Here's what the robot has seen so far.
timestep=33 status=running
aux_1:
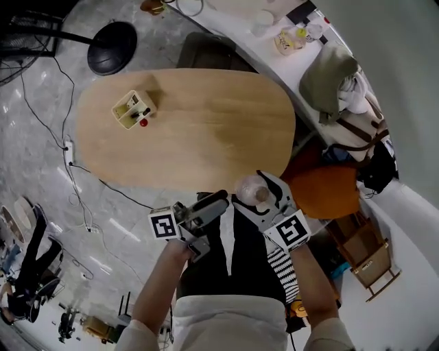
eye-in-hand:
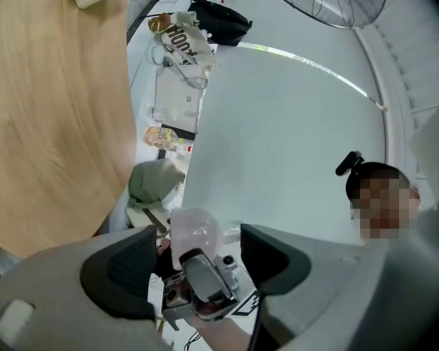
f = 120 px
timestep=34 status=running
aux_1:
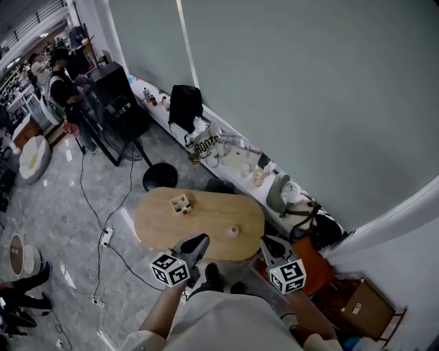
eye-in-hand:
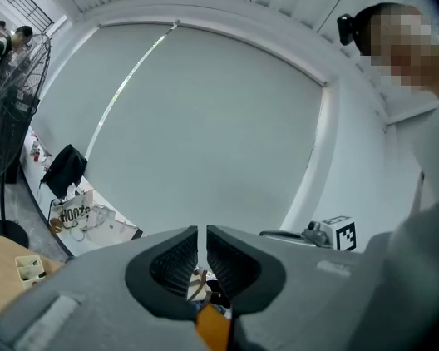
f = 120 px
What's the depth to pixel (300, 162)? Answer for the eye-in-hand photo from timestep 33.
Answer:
74.4 cm
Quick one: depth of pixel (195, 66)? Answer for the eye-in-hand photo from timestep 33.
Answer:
50.7 cm
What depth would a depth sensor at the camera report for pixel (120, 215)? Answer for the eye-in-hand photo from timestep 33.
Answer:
50.8 cm
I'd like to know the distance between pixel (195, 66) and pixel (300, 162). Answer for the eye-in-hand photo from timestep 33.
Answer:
83.3 cm
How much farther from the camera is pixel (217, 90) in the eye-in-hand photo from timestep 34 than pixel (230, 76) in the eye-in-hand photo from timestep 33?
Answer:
14.9 cm
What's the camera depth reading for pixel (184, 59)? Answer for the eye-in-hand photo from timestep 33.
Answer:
51.2 cm
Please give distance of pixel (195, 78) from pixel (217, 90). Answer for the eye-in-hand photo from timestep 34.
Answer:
22.1 cm
